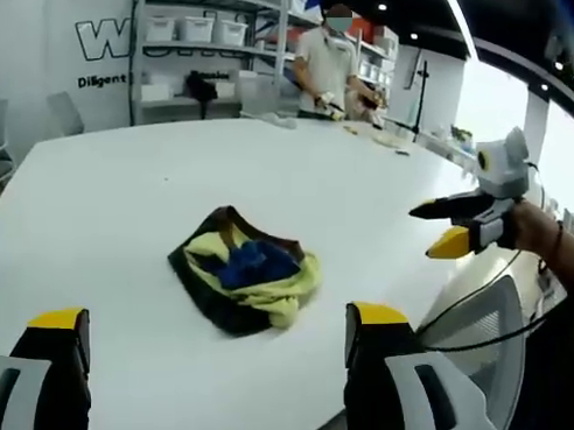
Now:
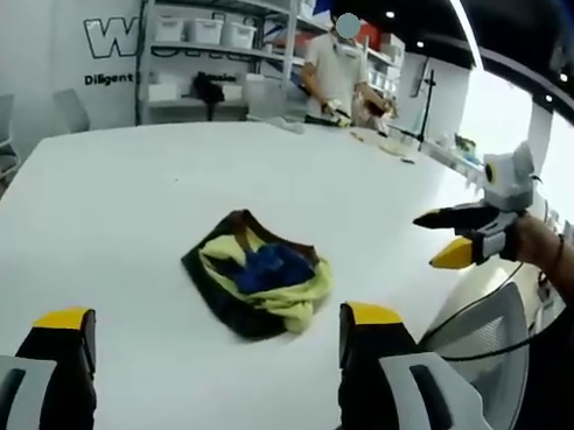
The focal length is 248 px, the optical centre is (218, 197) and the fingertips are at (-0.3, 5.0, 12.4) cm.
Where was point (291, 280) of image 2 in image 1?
[274, 275]
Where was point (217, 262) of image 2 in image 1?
[201, 259]
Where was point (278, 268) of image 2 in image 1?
[260, 264]
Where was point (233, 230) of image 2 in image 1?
[219, 227]
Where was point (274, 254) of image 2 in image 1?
[257, 250]
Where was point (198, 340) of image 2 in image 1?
[186, 338]
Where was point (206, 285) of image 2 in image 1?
[191, 282]
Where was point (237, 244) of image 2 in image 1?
[221, 240]
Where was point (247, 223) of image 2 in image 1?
[233, 219]
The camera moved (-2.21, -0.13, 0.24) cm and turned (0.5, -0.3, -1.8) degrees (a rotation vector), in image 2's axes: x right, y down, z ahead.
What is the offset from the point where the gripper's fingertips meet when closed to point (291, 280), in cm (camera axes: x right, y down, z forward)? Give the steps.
Same point in image 1: (274, 275)
Lens distortion: too large to triangulate
Depth by eye ~ 29.7 cm
Right of the camera ~ 9.4 cm
Down from the camera ~ 10.6 cm
From the fingertips = (right, down, depth) - fingertips = (9.4, 10.6, 29.7) - (-0.3, 5.0, 12.4) = (9.7, 5.6, 17.3) cm
Between the fingers? no
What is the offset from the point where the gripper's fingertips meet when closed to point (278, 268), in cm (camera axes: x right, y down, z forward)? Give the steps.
Same point in image 1: (260, 264)
Lens distortion: small
With the camera's turn undone = (260, 264) rotated by (-0.5, 0.3, 1.8) degrees = (259, 268)
Shift in x = 259 - 278 = -19 px
Pixels from centre = 259 - 218 = 41 px
Depth = (focal length * move right - pixels from centre * move ahead) / shift = (248 * (-2.21) - 41 * 0.24) / (-19) = (-548.08 - 9.84) / (-19) = -557.92 / (-19) = 29.4 cm
Right of the camera ~ 7.5 cm
Down from the camera ~ 8.8 cm
From the fingertips = (right, down, depth) - fingertips = (7.5, 8.8, 29.4) - (-0.3, 5.0, 12.4) = (7.8, 3.8, 17.0) cm
Between the fingers? no
